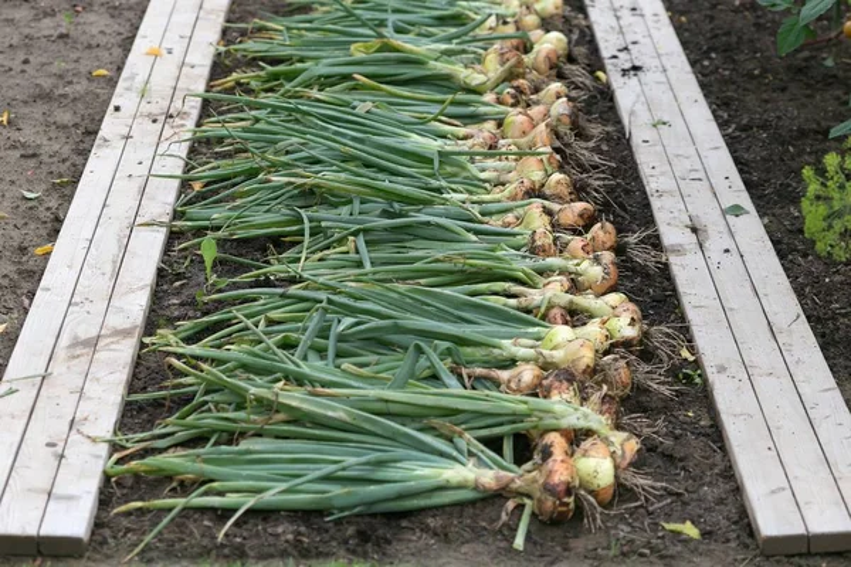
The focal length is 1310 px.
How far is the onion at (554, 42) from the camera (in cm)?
476.6
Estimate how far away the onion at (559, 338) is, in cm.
311.7
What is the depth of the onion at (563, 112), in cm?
416.8
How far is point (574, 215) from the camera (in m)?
3.689
